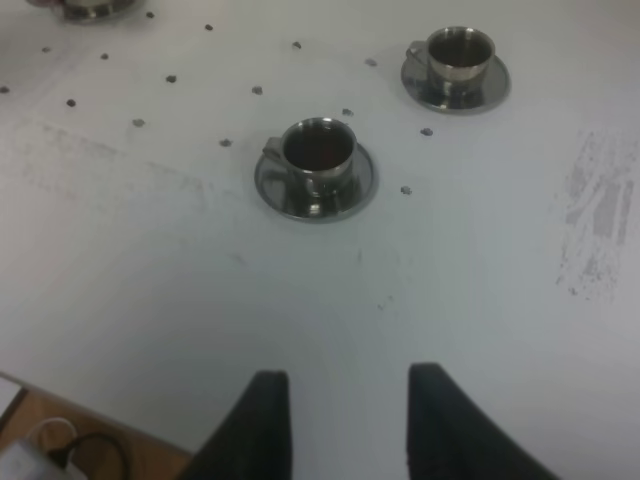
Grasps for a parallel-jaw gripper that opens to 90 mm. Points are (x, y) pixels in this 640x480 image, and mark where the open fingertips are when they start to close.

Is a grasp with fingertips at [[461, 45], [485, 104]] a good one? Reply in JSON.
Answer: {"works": true}

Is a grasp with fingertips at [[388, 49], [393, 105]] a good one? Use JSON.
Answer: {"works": false, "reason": "misses"}

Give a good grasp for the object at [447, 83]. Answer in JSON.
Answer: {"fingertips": [[396, 66], [496, 62]]}

